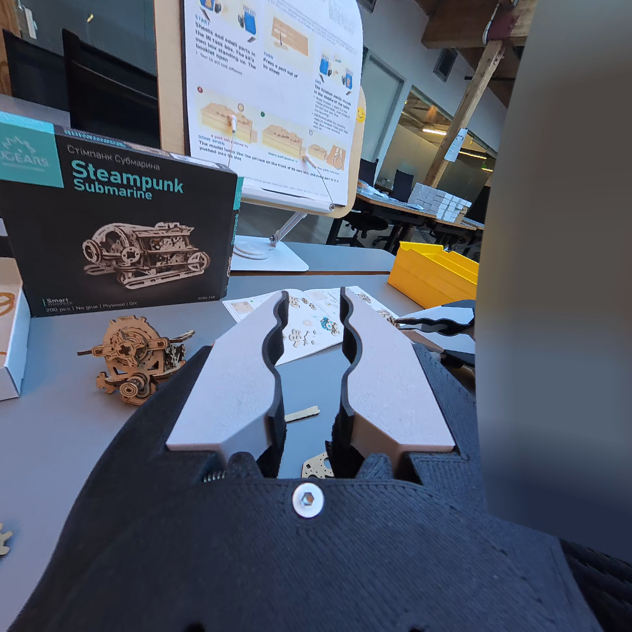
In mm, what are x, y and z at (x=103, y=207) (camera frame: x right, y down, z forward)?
(-196, -100, 244)

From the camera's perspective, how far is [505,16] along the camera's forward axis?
326.9 centimetres

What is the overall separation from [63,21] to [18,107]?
7.880 ft

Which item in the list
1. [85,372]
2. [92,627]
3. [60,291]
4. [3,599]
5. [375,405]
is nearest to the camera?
[92,627]

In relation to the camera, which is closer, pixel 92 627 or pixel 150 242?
pixel 92 627

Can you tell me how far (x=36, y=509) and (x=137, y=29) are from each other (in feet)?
14.377

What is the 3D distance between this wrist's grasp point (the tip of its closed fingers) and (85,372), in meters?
0.228

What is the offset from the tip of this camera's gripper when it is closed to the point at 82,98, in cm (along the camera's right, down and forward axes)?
(-75.0, -68.5, 70.0)

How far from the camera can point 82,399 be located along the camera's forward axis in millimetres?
216

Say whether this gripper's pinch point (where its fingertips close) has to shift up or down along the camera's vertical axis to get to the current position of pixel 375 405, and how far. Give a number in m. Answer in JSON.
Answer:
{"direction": "down", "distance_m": 0.039}

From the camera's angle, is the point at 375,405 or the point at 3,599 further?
the point at 3,599

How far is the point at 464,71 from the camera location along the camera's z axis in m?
4.901

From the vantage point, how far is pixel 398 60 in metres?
4.123

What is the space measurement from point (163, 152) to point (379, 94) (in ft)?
18.035

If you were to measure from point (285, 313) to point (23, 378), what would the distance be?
0.803 ft

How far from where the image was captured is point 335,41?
1.389ft

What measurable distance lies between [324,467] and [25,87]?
253.0 centimetres

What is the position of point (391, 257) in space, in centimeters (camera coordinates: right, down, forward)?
(24.7, -19.0, 86.8)

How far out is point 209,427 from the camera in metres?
0.068

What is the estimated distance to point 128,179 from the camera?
0.243m

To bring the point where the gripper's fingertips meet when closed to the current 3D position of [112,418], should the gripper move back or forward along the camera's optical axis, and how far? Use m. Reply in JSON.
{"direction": "forward", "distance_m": 0.057}

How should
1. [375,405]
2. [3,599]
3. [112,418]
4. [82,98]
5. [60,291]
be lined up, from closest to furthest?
[375,405], [3,599], [112,418], [60,291], [82,98]

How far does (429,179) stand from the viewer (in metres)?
4.392

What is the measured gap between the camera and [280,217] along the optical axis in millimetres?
4010

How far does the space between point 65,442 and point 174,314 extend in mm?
171

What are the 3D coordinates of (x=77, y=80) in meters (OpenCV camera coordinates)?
(-0.734, -0.725, 0.815)

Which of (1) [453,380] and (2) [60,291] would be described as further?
(2) [60,291]
